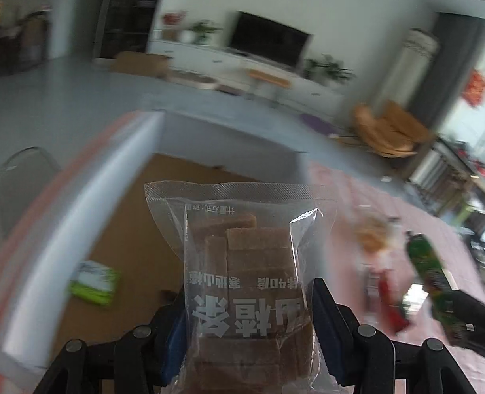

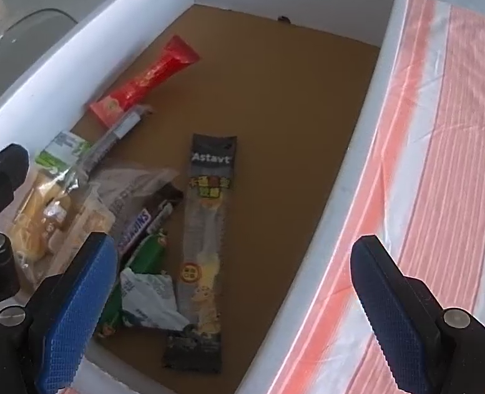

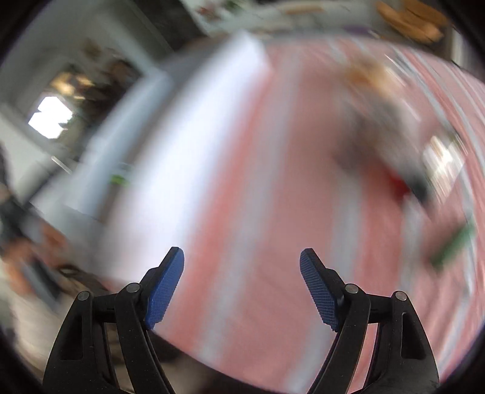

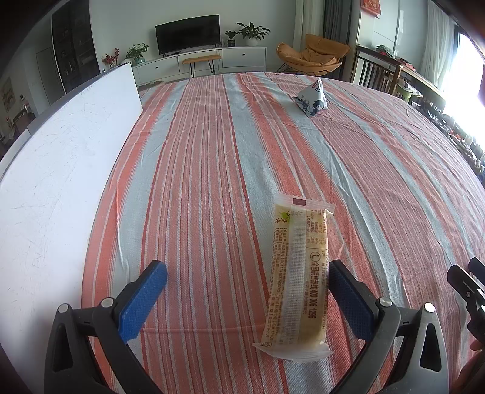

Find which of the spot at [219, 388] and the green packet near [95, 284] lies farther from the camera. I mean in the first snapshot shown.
The green packet near [95, 284]
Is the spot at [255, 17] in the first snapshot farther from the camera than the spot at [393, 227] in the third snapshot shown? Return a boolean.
True
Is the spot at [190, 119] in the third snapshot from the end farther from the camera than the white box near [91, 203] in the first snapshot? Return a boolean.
True
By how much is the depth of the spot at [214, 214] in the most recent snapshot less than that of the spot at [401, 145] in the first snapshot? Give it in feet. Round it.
6 ft
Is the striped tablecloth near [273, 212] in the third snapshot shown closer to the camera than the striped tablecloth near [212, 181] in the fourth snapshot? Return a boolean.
False
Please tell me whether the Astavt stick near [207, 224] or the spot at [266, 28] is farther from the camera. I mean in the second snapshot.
The spot at [266, 28]
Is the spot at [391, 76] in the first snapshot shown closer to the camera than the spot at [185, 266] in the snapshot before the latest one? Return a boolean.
False
